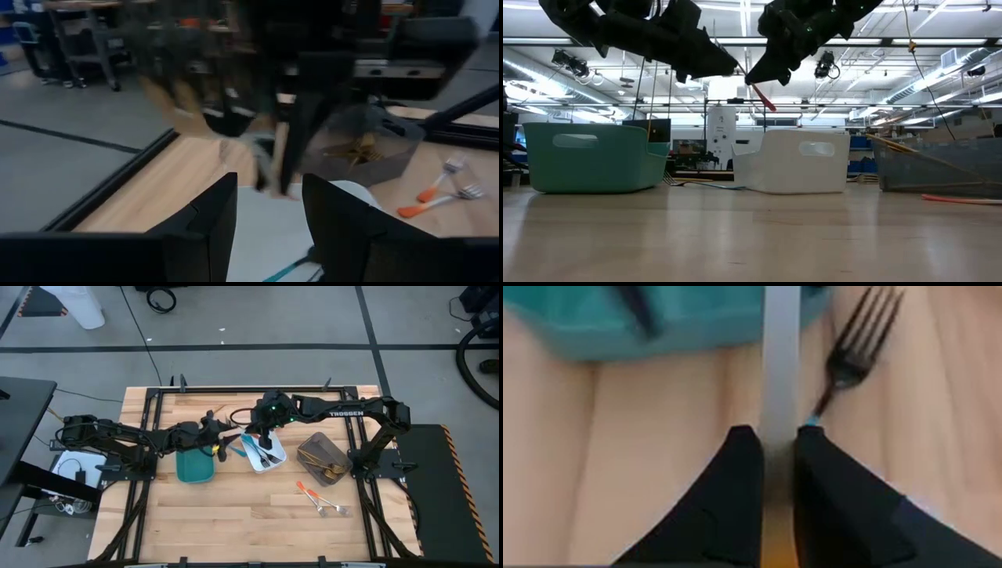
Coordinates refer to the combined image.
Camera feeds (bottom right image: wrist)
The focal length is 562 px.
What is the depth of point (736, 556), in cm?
6.0
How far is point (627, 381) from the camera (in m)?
0.34
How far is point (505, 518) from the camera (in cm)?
29.5
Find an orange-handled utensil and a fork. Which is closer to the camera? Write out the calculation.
Orange-handled utensil: at (781, 314), depth ~ 9.9 cm
Fork: at (852, 342), depth ~ 34.0 cm
Compare the depths: 9.9 < 34.0
Closer: orange-handled utensil
